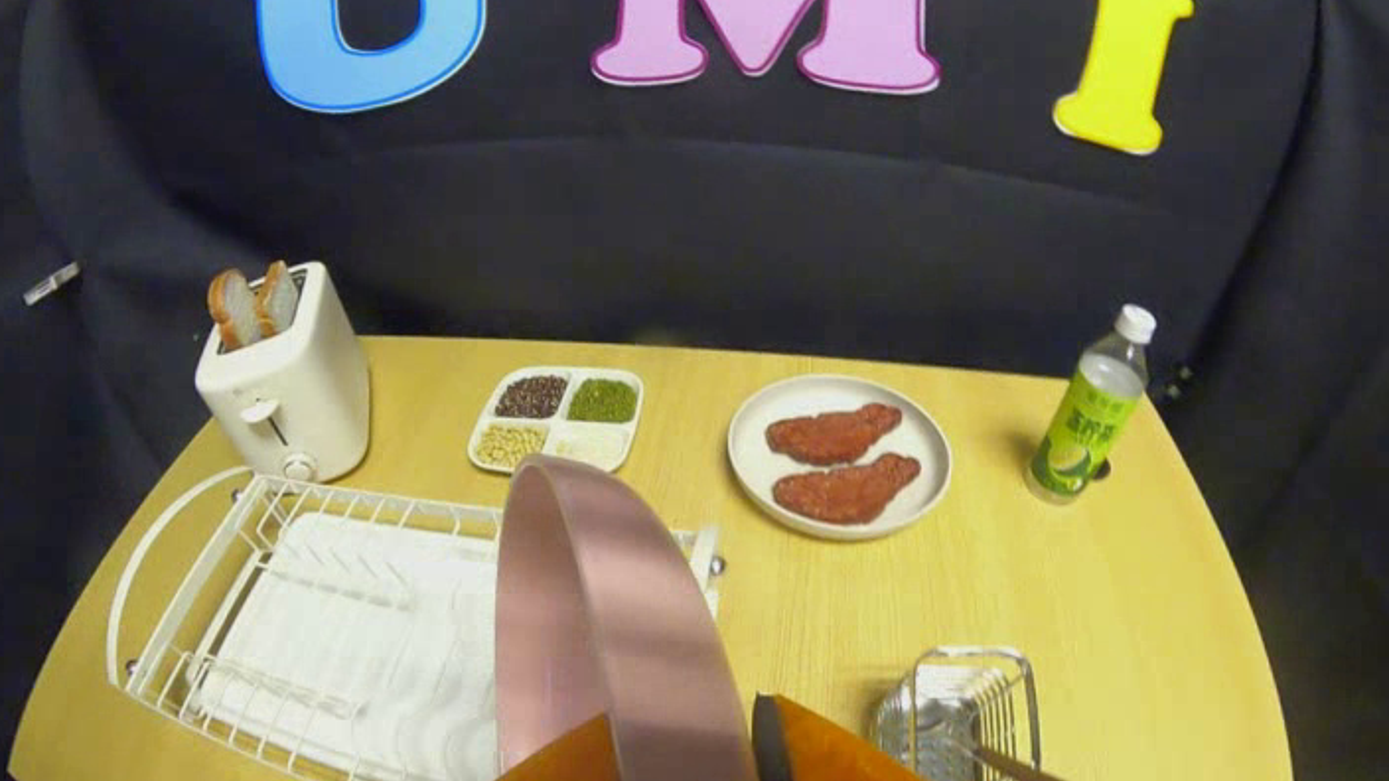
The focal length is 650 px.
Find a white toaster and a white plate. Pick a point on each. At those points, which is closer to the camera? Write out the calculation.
White toaster: pixel (289, 381), depth ~ 46.1 cm
White plate: pixel (839, 456), depth ~ 56.5 cm
Comparison: 46.1 < 56.5
Closer to the camera: white toaster
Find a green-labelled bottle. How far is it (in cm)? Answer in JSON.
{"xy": [1090, 411], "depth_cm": 46.3}
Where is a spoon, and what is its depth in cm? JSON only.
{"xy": [1024, 776], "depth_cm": 25.9}
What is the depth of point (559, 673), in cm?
23.6
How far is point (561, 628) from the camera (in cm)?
23.7
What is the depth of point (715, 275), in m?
0.734
